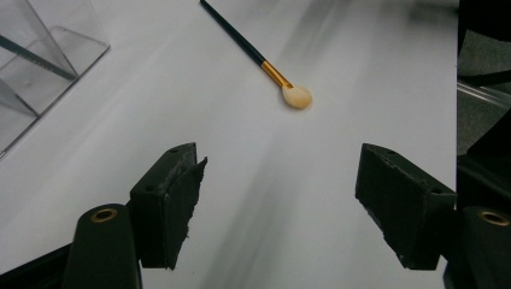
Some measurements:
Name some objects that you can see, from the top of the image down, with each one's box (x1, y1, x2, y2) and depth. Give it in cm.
makeup brush: [200, 0, 312, 110]; 21.3 cm
clear acrylic holder: [0, 0, 110, 158]; 17.1 cm

